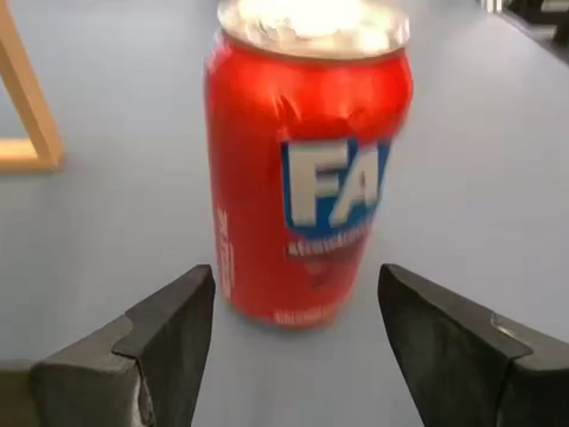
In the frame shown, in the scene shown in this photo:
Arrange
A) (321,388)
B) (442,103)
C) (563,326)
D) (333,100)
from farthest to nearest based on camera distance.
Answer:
(442,103) → (563,326) → (321,388) → (333,100)

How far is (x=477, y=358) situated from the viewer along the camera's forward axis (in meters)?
0.067

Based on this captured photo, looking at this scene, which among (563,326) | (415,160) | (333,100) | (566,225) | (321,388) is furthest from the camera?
(415,160)

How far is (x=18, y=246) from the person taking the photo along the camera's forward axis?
191mm

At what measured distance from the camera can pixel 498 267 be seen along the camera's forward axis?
0.670ft

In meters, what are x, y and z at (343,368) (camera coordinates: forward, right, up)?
(0.158, 0.024, -0.063)

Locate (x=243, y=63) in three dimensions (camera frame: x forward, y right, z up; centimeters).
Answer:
(9.9, -1.1, 3.9)

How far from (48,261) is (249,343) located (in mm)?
112

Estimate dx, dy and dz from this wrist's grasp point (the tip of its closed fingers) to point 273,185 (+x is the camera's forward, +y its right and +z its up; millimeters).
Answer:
(2, -7, 28)

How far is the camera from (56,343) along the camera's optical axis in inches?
6.10

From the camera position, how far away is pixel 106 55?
371 millimetres

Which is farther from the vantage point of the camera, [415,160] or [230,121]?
[415,160]

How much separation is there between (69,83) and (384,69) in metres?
0.320

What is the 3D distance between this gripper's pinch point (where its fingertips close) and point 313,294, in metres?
0.043

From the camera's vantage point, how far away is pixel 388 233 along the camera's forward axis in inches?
8.58

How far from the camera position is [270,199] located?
11.6 centimetres

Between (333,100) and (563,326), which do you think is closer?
(333,100)

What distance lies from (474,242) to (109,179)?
0.720 ft

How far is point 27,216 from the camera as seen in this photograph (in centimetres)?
20.7

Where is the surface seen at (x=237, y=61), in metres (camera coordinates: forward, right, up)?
(0.100, -0.012, 0.040)

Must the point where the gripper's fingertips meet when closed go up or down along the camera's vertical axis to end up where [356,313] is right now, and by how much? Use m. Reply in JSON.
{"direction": "down", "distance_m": 0.026}

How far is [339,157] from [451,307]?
0.047 m

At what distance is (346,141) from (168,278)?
0.120m

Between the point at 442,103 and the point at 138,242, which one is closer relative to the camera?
the point at 138,242

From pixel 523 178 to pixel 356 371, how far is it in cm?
19.0

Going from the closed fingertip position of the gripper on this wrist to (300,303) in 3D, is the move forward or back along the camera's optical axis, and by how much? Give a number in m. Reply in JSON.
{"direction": "forward", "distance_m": 0.043}

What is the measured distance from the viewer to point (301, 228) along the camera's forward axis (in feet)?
0.401
